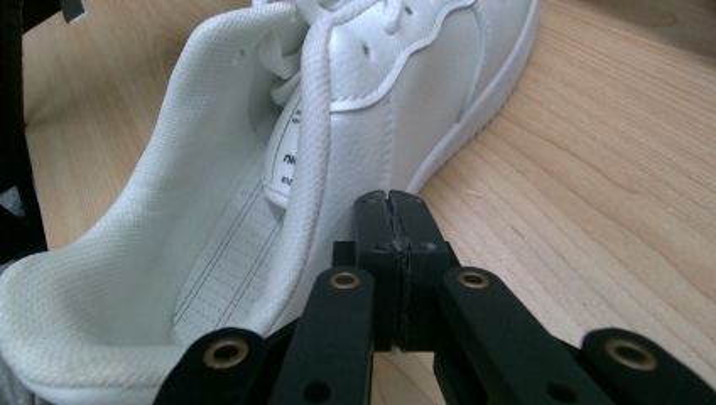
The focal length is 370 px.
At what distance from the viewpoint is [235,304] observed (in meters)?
0.168

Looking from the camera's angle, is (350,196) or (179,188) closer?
(350,196)

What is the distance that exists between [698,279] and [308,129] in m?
0.152

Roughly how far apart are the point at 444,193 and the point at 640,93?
0.106 meters

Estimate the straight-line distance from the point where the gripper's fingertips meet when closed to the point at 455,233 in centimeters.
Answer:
6.5

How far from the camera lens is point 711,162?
153 mm

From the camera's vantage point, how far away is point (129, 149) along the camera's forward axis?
247mm

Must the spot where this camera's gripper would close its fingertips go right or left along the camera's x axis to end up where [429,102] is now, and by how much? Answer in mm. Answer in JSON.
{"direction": "right", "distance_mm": 19}

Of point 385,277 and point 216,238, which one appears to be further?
point 216,238

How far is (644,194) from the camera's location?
15.3 centimetres

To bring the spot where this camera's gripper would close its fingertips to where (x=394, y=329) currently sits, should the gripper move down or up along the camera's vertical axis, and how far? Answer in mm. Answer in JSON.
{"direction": "down", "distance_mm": 22}

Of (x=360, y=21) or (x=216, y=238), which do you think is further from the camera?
(x=216, y=238)

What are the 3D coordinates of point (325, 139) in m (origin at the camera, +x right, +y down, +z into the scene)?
(-0.009, -0.017, 0.102)

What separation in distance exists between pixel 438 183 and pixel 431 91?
0.052 m

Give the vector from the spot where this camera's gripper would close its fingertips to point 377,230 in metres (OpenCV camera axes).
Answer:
(-0.004, 0.000, -0.024)

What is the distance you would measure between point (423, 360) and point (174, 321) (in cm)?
11.5

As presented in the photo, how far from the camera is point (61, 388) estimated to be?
85 mm

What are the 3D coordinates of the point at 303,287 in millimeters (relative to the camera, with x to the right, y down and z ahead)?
(-16, 26, 110)

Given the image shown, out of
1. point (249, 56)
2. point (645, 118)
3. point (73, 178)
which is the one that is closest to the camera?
point (249, 56)

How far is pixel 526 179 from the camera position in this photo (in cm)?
16.9

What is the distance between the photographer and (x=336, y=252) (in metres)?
0.091

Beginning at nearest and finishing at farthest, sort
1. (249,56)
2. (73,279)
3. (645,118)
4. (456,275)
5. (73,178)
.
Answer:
(456,275) → (73,279) → (249,56) → (645,118) → (73,178)

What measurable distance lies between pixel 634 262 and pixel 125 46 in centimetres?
38.0

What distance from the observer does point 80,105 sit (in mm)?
285

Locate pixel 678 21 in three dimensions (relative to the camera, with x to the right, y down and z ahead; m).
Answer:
(0.165, -0.093, 0.188)

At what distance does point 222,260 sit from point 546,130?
6.68 inches

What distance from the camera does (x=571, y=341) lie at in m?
0.136
